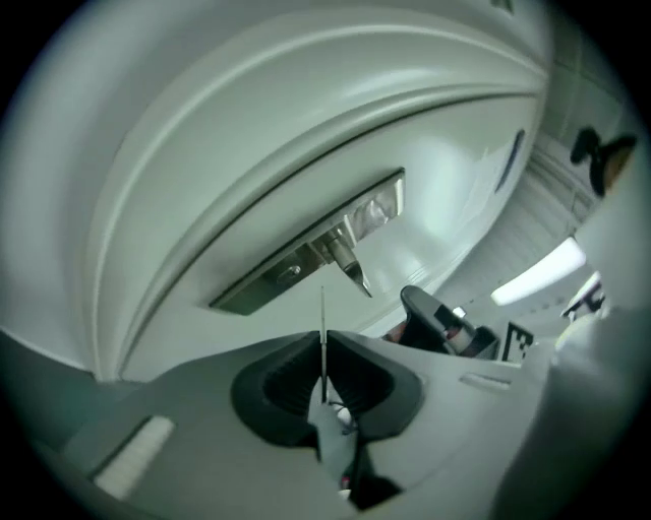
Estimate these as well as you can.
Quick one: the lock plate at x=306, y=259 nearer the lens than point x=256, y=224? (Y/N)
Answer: N.
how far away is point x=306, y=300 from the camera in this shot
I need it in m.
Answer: Close to 0.298m.
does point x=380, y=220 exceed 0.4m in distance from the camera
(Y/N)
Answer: N.
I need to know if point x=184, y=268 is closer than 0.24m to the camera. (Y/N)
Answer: Y.
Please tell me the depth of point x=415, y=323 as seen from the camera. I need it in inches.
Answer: Depth: 7.0in.
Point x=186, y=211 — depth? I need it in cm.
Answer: I'd say 9.6cm.
